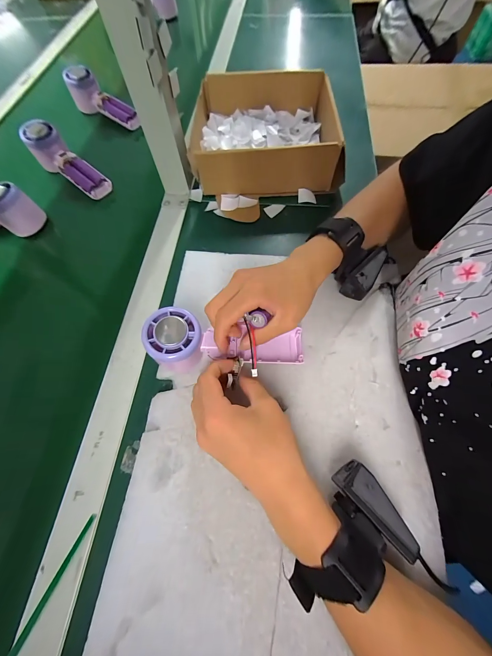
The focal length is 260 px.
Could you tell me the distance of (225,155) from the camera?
34.6 cm

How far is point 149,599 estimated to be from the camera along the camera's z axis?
209 mm

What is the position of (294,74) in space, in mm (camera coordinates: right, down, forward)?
(81, -419, 424)

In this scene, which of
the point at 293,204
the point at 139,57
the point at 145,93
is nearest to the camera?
the point at 139,57

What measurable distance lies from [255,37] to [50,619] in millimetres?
1118

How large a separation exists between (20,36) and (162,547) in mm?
1331

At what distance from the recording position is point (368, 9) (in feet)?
3.42

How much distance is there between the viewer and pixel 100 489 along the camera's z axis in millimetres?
252

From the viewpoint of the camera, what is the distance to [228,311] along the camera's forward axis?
0.795ft

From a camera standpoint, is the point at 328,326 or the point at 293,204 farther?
the point at 293,204

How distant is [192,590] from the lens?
0.687 ft

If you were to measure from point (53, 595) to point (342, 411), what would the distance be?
307 mm

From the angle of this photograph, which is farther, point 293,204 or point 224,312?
point 293,204

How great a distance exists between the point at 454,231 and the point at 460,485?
20.4cm

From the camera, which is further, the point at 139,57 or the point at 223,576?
the point at 139,57

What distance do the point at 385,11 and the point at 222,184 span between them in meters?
1.13

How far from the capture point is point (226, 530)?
228mm

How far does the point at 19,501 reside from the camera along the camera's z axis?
0.42 m

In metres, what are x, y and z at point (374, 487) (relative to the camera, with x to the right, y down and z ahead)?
(0.105, 0.129, 0.209)

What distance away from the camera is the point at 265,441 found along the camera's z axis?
0.19 m

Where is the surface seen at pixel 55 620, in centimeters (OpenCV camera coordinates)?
(-16.0, 24.6, 21.6)

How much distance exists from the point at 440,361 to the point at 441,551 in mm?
161

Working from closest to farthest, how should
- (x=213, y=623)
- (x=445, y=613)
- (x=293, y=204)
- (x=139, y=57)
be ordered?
(x=445, y=613), (x=213, y=623), (x=139, y=57), (x=293, y=204)
